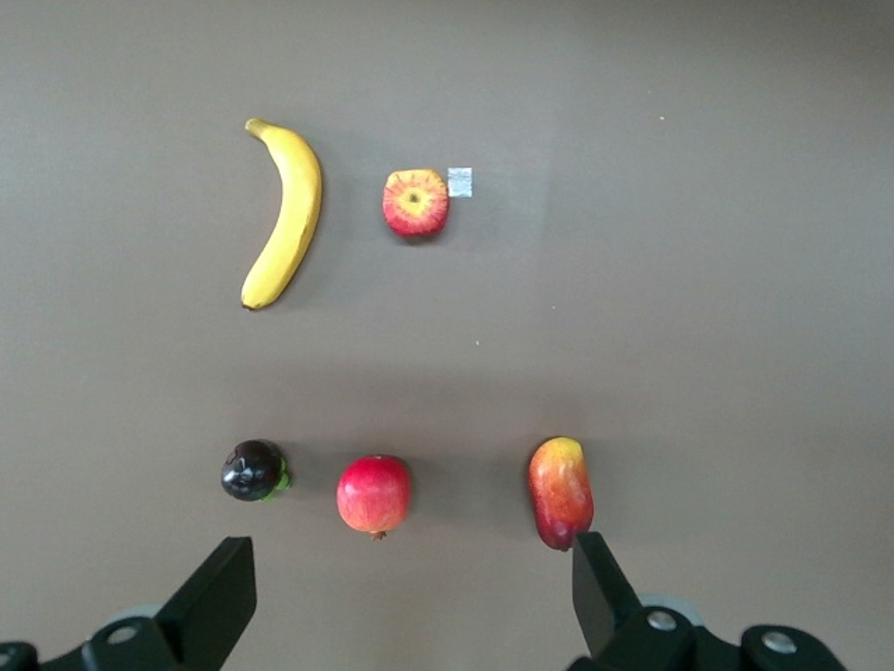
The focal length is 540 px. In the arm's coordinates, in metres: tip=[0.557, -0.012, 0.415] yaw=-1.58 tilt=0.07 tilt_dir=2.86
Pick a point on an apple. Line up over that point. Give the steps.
Apple: at (416, 201)
Spot straight below the gripper: (449, 339)
Offset right in the image: about -0.026 m
Offset up in the image: about 0.139 m
Image right, in the arm's axes = (cos(yaw), sin(yaw)) = (cos(-1.58), sin(-1.58)) = (-0.009, -1.000)
Image up, in the arm's axes = (-sin(yaw), cos(yaw)) = (1.000, -0.009)
Move = offset right * image right + offset up * image up = -0.026 * (-0.009, -1.000) + 0.139 * (1.000, -0.009) = (0.139, 0.025) m
Goal = tip + move = (0.557, -0.012) + (0.139, 0.025) = (0.696, 0.013) m
Length of the move = sqrt(0.139^2 + 0.025^2) = 0.141 m
Lined up to begin with (within 0.02 m)? 0.141 >= 0.02, so no
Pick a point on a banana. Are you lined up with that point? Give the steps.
Banana: at (288, 213)
Spot straight below the gripper: (449, 339)
Offset right in the image: about -0.155 m
Offset up in the image: about 0.134 m
Image right, in the arm's axes = (cos(yaw), sin(yaw)) = (cos(-1.58), sin(-1.58)) = (-0.009, -1.000)
Image up, in the arm's axes = (-sin(yaw), cos(yaw)) = (1.000, -0.009)
Move = offset right * image right + offset up * image up = -0.155 * (-0.009, -1.000) + 0.134 * (1.000, -0.009) = (0.135, 0.154) m
Goal = tip + move = (0.557, -0.012) + (0.135, 0.154) = (0.692, 0.142) m
Length of the move = sqrt(0.135^2 + 0.154^2) = 0.205 m
Lined up (within 0.02 m)? 0.205 >= 0.02, so no
